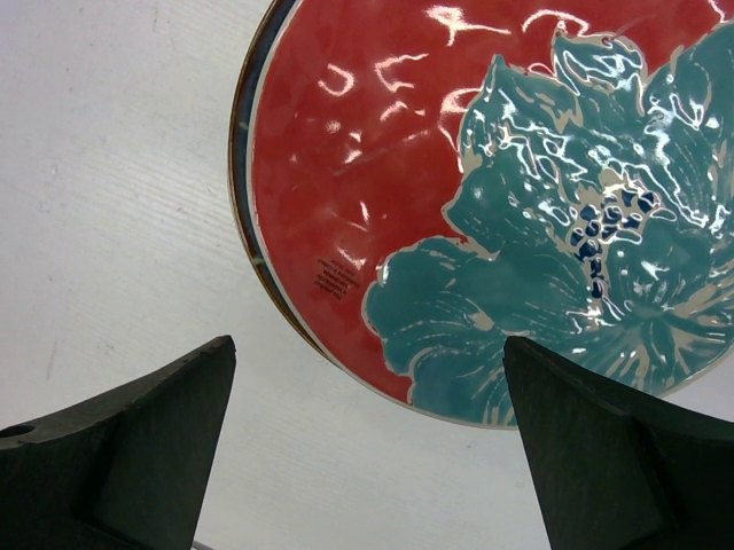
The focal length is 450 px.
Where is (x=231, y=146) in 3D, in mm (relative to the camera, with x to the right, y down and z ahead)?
(-61, -57, 193)

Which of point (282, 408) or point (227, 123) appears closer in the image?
point (227, 123)

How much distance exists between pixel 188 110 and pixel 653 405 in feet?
0.800

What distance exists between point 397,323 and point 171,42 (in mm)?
186

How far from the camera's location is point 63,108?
0.813ft

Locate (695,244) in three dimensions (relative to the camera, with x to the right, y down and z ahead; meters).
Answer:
(0.127, -0.013, 0.176)

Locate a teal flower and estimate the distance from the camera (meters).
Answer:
(459,195), 0.191 meters

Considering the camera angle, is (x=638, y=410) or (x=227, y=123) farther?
(x=227, y=123)

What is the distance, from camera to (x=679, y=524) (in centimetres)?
6.6

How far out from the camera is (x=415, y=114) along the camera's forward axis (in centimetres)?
18.4

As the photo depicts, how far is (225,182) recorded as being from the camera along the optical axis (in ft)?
0.807

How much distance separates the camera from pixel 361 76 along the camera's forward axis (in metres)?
0.179

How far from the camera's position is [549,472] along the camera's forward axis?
11.2 cm

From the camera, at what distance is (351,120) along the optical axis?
0.185 metres

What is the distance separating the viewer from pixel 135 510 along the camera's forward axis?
0.087 meters

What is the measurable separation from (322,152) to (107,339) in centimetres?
19.5

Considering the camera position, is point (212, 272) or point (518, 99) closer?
point (518, 99)

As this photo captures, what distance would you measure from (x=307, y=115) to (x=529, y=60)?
0.090 m
